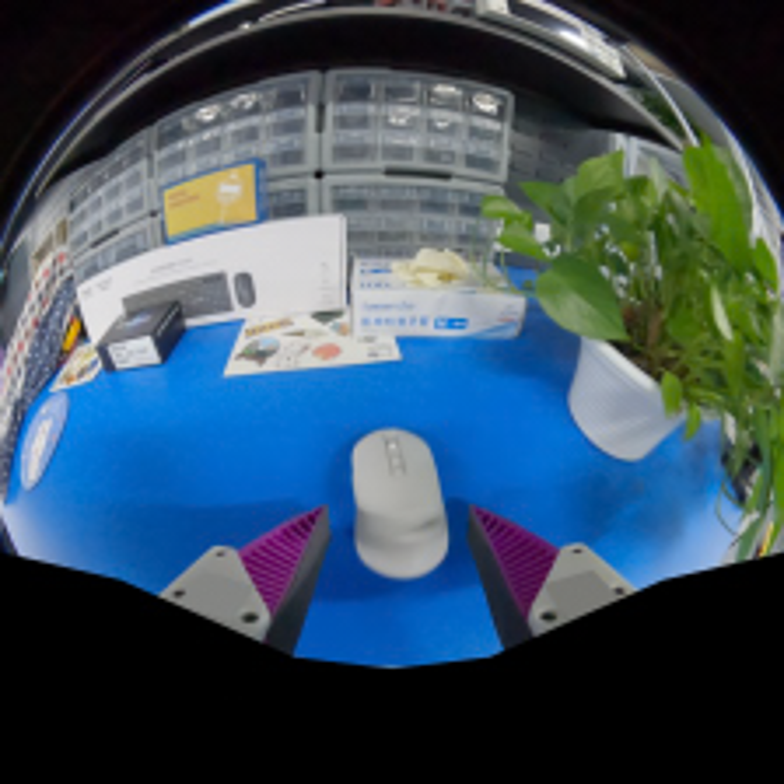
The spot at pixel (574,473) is 0 inches above the table.
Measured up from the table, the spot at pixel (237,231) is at 5 inches.
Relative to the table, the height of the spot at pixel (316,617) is 0 inches.
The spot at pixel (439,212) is 5 inches above the table.
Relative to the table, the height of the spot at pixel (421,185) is 7 inches.
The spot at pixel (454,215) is 5 inches above the table.
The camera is 8 inches above the table.
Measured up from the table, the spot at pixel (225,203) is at 7 inches.
